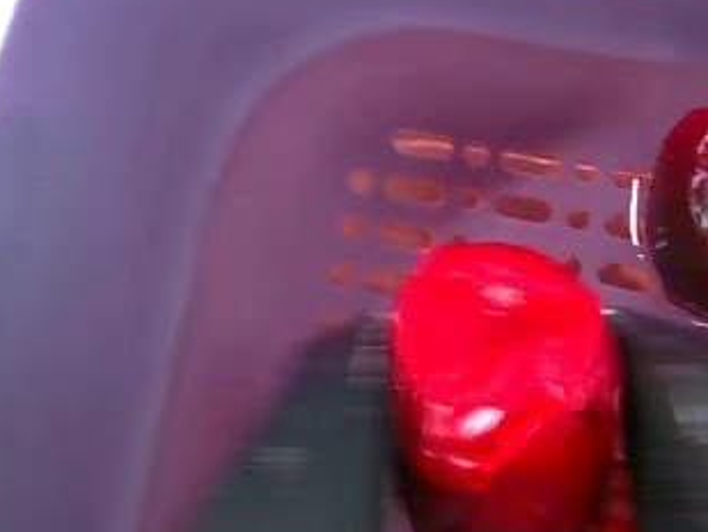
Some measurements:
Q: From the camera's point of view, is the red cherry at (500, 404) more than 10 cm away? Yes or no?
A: no
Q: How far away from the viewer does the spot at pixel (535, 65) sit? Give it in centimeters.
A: 13.5
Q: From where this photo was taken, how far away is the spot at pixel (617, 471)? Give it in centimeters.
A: 8.4
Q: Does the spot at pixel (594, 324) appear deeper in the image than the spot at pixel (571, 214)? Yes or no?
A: no
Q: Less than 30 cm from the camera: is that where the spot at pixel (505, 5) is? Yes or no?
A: yes
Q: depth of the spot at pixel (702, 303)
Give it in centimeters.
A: 12.2
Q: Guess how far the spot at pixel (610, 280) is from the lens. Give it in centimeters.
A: 13.7
